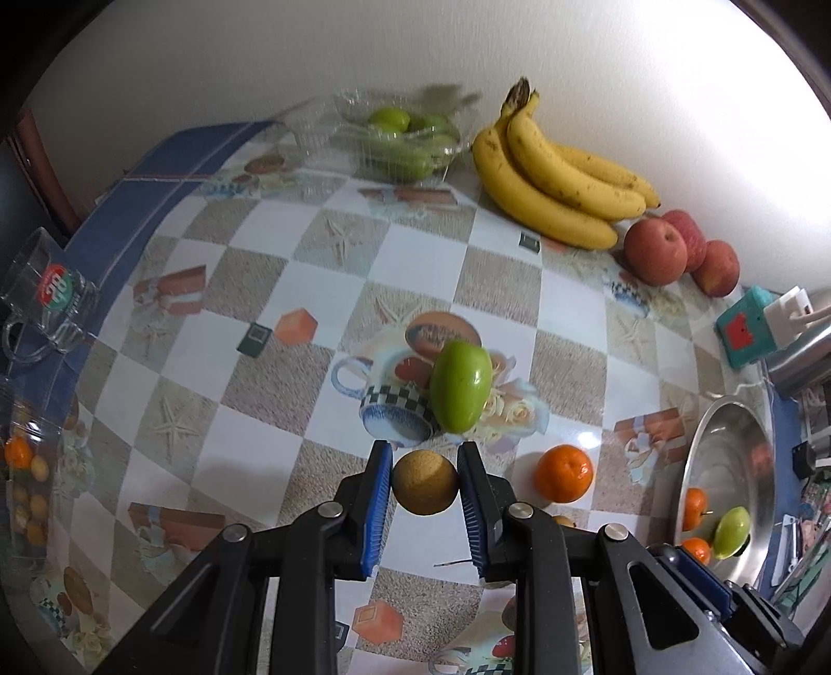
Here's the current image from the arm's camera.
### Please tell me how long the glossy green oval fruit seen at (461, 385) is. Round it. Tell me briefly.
I make the glossy green oval fruit seen at (461, 385) about 5 cm.

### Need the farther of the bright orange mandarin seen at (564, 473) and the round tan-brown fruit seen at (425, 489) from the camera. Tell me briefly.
Probably the bright orange mandarin.

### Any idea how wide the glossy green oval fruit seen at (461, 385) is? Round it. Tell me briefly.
Around 4 cm, I'd say.

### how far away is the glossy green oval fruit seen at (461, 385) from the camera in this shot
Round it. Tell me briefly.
Roughly 18 cm.

